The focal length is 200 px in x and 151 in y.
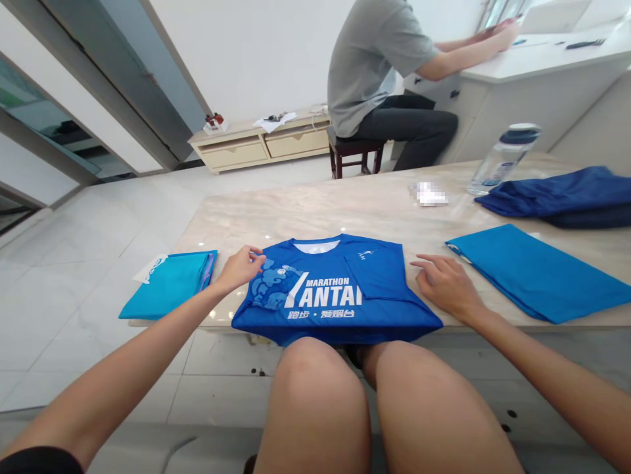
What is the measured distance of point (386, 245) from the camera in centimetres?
57.0

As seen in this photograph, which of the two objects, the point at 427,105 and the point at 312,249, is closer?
the point at 312,249

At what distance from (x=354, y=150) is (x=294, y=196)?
24.79 inches

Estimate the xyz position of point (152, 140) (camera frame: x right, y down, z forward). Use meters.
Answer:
(-1.774, -1.390, 2.022)

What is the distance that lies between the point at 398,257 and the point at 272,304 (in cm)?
34.5

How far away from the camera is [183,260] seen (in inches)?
22.50

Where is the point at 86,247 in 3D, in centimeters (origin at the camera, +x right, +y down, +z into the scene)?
(-188.5, 11.0, 146.4)

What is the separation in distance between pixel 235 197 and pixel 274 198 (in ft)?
0.656

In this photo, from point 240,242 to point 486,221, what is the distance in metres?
0.713

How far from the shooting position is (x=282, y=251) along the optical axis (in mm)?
596

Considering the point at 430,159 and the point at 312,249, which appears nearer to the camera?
the point at 312,249

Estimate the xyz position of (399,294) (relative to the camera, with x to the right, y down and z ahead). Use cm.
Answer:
(17.8, 16.6, 47.1)

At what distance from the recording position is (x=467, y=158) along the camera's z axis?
950mm

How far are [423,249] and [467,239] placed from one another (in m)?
0.106

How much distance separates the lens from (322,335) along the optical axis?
1.921ft

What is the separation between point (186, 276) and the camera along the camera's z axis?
52.1cm

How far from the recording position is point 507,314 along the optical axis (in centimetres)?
43.9

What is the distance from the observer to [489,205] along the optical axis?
64.6cm

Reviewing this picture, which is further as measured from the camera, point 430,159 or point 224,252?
point 430,159

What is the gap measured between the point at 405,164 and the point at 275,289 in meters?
1.045

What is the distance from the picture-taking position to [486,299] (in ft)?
1.516
